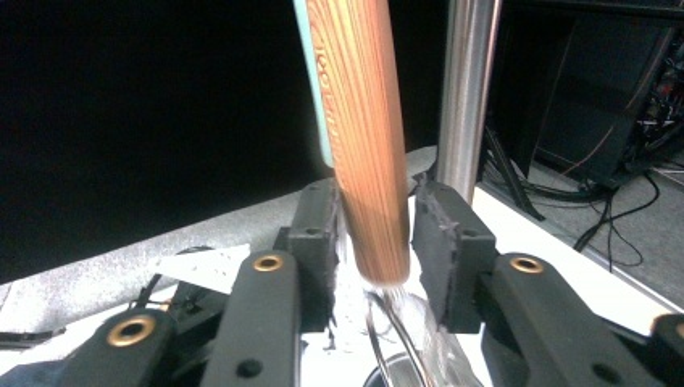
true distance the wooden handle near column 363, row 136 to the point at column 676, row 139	207.0 centimeters.
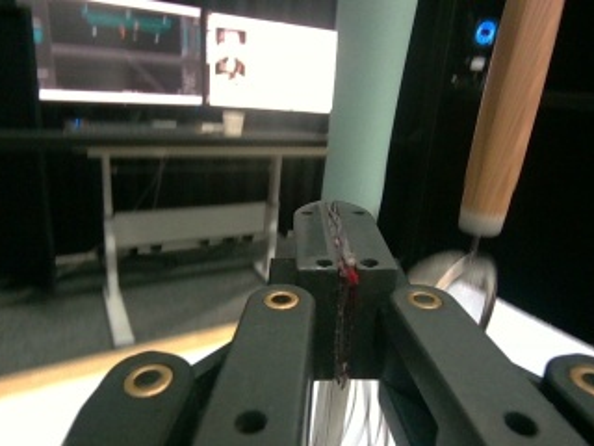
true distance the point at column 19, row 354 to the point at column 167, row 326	49.7 centimeters.
